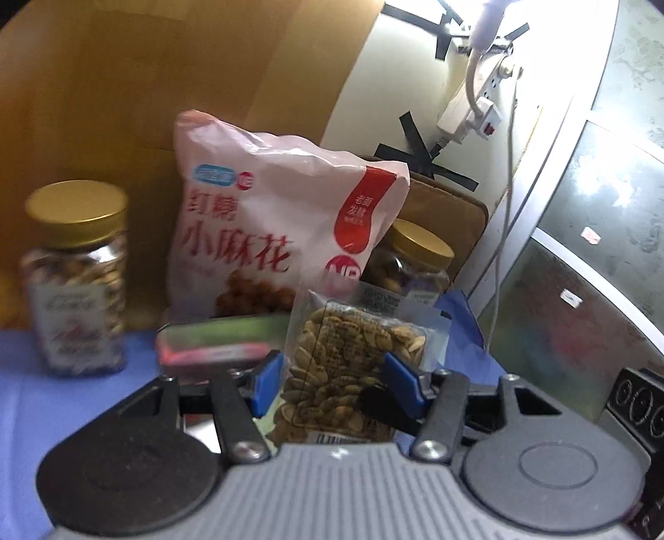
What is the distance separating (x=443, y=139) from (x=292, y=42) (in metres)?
0.24

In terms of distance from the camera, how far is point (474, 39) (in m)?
0.21

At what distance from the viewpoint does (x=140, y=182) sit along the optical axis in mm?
227

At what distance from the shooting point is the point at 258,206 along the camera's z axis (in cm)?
24.1

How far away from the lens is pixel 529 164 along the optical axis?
0.48 metres

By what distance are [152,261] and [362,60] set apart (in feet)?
0.99

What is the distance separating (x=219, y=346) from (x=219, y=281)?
65mm

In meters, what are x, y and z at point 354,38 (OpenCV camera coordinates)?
(0.015, -0.248, 0.238)

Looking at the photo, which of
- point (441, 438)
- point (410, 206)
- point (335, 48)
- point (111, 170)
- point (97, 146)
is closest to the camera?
point (441, 438)

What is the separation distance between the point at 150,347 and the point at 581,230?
66.2 cm

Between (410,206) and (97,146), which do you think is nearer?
(97,146)

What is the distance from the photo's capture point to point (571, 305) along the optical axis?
0.44 m

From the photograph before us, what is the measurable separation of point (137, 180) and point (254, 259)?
136 mm

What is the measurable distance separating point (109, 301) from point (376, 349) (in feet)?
0.66

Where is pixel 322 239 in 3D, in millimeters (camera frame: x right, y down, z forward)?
(-16, -41, 283)

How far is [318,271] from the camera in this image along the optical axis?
0.28 metres

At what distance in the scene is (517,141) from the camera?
0.46m

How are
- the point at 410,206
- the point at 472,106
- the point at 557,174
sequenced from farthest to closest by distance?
1. the point at 557,174
2. the point at 410,206
3. the point at 472,106

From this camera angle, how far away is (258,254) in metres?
0.26

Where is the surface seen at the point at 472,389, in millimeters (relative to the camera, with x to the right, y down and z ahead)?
(46, 36, 95)

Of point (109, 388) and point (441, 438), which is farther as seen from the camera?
point (109, 388)

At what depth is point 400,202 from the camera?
32.2 cm
